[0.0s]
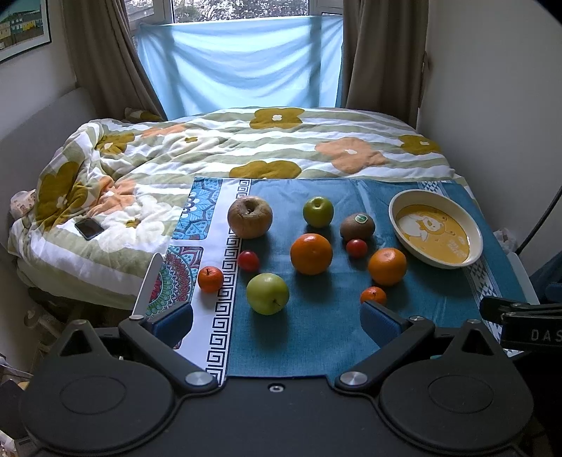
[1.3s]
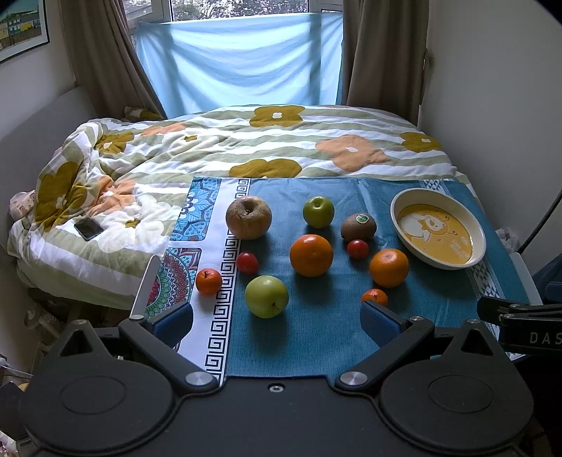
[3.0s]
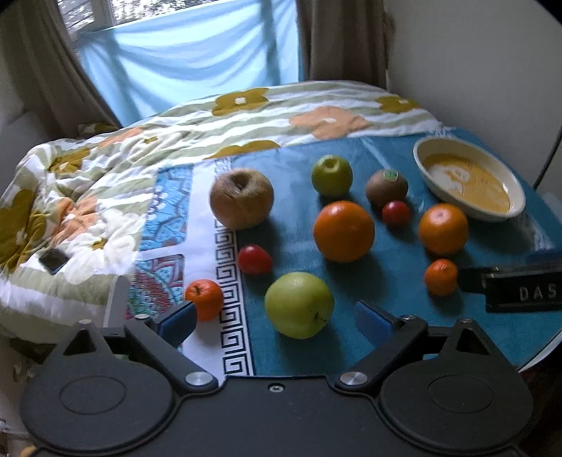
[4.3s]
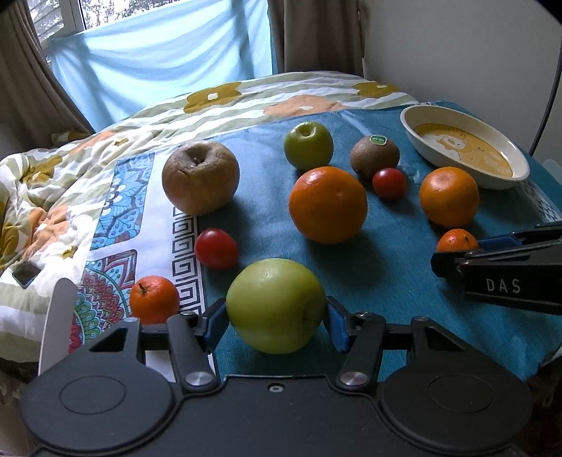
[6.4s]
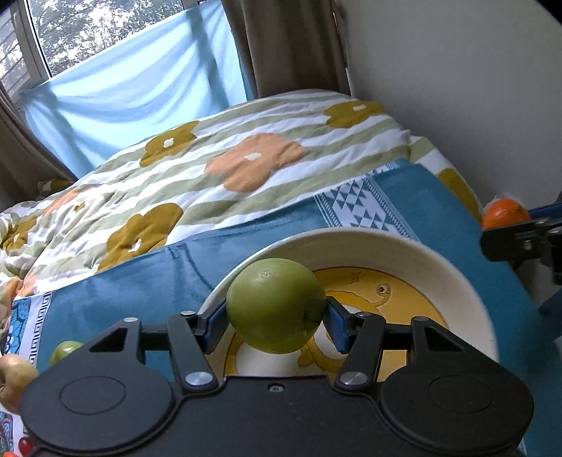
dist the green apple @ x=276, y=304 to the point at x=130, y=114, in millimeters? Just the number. 1532
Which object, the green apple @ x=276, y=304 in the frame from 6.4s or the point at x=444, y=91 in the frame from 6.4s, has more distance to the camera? point at x=444, y=91 in the frame from 6.4s
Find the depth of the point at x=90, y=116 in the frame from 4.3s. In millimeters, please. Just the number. 1172
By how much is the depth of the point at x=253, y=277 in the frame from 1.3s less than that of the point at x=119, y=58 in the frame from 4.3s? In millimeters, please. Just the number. 618
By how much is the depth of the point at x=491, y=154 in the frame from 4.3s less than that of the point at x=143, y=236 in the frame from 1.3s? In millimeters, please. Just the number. 437
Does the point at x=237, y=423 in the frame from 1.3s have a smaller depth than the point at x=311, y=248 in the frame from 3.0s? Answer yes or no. yes
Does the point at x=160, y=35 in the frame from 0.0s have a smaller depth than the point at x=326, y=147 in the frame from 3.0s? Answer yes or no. no
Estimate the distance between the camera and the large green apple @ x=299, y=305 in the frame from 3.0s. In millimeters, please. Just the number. 194
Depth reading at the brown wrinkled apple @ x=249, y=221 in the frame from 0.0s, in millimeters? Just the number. 404
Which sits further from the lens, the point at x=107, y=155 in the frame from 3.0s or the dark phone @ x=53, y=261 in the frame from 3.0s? point at x=107, y=155 in the frame from 3.0s
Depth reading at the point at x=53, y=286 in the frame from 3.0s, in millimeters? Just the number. 502
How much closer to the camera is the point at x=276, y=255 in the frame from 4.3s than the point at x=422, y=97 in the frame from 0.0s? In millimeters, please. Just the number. 1058
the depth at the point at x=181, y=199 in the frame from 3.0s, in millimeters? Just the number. 364
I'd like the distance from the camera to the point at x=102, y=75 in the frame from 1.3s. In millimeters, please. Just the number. 1147
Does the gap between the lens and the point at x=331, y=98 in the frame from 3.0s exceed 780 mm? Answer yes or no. yes
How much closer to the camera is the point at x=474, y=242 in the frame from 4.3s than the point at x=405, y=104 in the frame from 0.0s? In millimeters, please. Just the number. 1223
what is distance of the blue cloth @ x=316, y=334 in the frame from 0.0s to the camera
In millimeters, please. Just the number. 328
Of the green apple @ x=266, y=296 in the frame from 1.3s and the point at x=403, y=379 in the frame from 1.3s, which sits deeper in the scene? green apple @ x=266, y=296 in the frame from 1.3s
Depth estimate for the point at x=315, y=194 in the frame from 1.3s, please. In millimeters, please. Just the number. 515
